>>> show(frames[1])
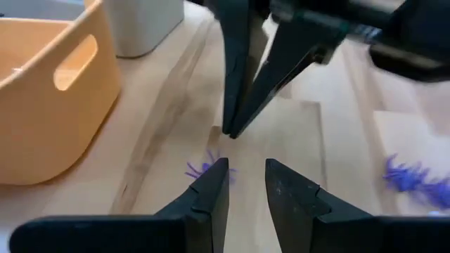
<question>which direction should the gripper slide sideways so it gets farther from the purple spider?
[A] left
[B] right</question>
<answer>A</answer>
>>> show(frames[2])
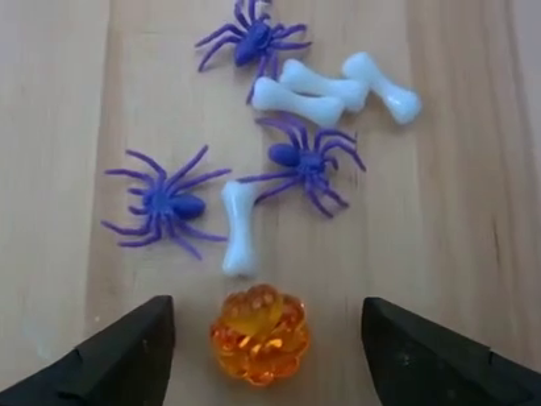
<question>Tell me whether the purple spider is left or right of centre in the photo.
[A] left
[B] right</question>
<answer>A</answer>
